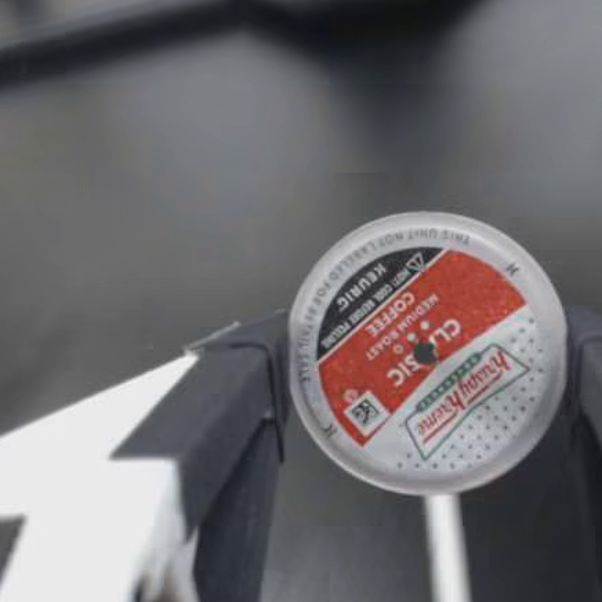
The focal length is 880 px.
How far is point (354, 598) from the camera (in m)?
0.36
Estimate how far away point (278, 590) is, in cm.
36.5
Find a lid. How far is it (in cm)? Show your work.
Position in the image: (428, 321)
Edge pixels: (428, 213), (428, 493)
Apparent size = 493 - 213 = 280 px
Physical size ≈ 3.9 cm
Depth = focal length · physical size / apparent size = 880 · 3.9 / 280 = 12.3 cm
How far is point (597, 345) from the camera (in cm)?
10.3
